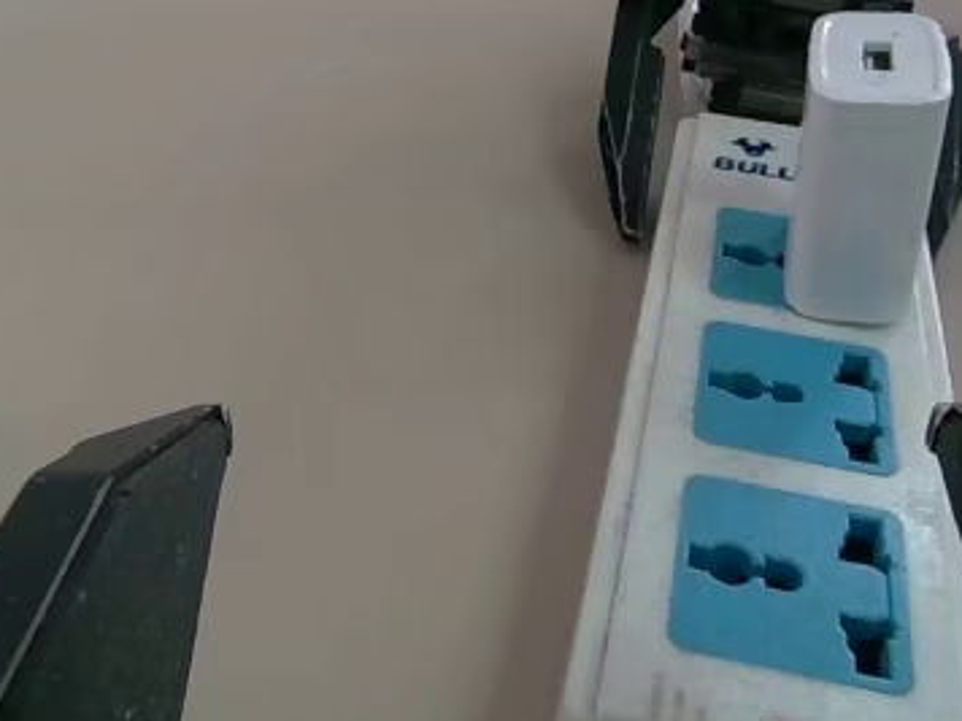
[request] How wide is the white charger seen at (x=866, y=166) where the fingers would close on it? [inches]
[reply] Approx. 0.9 in
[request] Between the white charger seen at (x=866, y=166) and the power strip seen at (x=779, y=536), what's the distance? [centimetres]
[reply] Approx. 6.6 cm
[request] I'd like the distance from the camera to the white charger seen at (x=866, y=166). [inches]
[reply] Approx. 7.1 in
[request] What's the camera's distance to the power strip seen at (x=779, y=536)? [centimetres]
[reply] Approx. 16.0 cm
